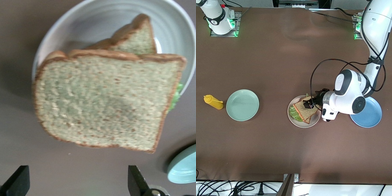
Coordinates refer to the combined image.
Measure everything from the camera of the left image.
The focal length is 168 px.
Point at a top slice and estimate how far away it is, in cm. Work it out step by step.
Location: (107, 102)
Endpoints: (33, 91), (169, 104)
Apparent size = √((169 - 33)² + (104 - 91)²) = 137 px
Real size ≈ 12.1 cm
Depth = focal length × real size / apparent size = 168 × 12.1 / 137 = 14.8 cm
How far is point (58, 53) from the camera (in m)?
0.132
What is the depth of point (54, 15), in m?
0.169
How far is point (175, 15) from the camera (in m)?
0.184
